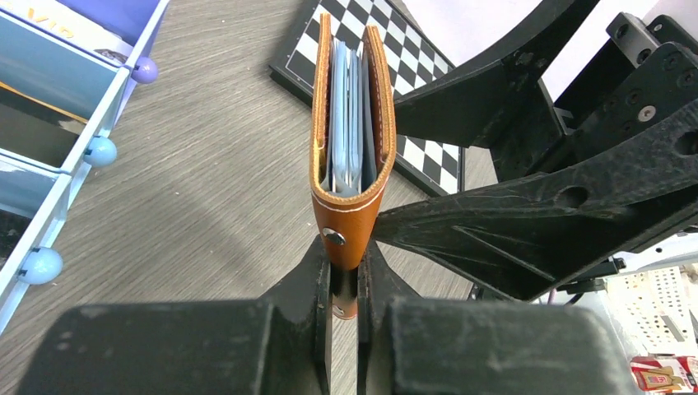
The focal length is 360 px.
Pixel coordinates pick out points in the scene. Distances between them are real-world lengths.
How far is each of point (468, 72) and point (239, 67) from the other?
26.0cm

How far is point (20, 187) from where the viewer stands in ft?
0.590

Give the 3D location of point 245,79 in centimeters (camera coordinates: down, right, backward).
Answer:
(-12.2, -10.6, -36.3)

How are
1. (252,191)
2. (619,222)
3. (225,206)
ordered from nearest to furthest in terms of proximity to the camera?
(619,222)
(225,206)
(252,191)

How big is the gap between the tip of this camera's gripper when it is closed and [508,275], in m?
0.078

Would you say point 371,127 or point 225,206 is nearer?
point 371,127

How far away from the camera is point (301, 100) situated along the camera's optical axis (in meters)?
0.402

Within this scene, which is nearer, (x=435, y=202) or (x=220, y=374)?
(x=220, y=374)

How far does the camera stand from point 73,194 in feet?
0.760

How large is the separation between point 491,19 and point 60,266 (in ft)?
2.311

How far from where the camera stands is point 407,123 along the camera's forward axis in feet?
0.676

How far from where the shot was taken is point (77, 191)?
23.4 cm

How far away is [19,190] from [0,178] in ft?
0.037

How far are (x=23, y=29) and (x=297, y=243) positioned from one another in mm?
232

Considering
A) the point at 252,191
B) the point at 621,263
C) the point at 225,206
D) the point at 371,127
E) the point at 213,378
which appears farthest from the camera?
the point at 621,263

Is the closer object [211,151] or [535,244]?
[535,244]

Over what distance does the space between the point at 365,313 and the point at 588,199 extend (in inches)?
3.58

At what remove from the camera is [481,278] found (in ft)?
0.531

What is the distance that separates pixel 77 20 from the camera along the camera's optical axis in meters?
0.253

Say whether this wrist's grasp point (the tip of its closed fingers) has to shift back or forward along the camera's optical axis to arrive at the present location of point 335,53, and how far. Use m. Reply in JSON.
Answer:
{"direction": "back", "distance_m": 0.042}

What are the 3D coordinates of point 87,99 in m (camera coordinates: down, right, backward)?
(-0.063, -0.166, -0.224)

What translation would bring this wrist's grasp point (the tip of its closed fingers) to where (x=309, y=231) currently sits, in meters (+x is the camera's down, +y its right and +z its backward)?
(0.014, -0.035, -0.196)

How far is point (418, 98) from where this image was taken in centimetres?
19.3

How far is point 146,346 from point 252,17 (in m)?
0.439

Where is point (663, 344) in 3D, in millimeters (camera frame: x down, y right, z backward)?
(315, 678, -758)

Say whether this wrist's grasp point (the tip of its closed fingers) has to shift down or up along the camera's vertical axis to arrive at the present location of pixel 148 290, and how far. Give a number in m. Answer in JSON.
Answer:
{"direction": "down", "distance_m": 0.045}

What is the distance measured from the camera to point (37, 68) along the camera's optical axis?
0.206m
